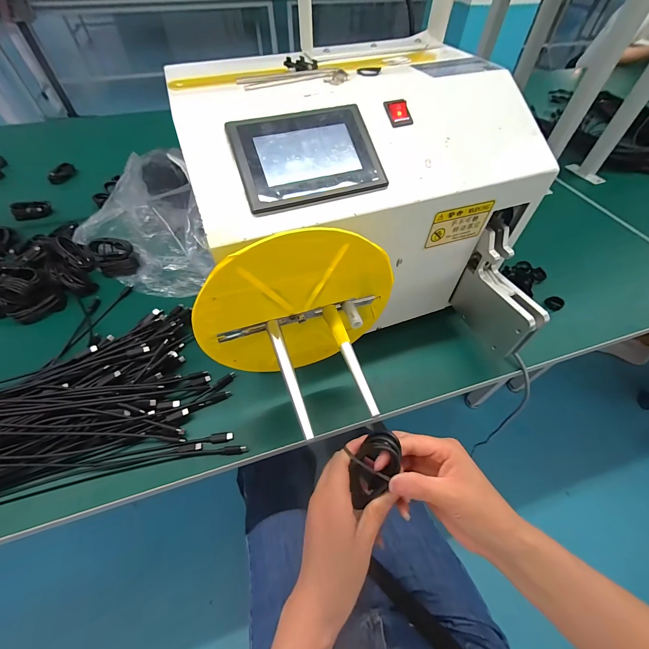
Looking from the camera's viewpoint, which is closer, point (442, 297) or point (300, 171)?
point (300, 171)

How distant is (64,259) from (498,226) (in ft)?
2.360

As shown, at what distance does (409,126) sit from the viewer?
32.4 cm

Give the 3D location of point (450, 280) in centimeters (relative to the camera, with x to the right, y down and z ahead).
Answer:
(19.1, -6.6, 45.1)

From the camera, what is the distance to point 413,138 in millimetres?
322

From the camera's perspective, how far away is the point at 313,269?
10.35 inches

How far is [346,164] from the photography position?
0.296 metres

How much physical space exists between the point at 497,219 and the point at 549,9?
79.0 centimetres

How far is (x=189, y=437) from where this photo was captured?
0.399 meters

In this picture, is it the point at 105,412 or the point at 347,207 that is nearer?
the point at 347,207

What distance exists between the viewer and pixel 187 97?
311 mm

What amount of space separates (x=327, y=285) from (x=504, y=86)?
33.0 cm

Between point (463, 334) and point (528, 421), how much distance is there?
1.035 m

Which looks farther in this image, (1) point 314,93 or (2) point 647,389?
(2) point 647,389

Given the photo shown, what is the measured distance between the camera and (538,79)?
3.723ft

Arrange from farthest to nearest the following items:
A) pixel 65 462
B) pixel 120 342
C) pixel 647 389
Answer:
pixel 647 389, pixel 120 342, pixel 65 462

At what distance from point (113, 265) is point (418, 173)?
1.744ft

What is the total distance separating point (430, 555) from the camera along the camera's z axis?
0.446m

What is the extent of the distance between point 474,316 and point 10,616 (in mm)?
1514

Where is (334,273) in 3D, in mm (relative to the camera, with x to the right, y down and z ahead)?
(10, -47, 273)

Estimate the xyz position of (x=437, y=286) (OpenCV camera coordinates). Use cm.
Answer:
(17.6, -5.8, 46.3)

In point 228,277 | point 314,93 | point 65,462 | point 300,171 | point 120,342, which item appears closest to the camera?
point 228,277

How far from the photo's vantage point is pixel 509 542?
0.772 ft
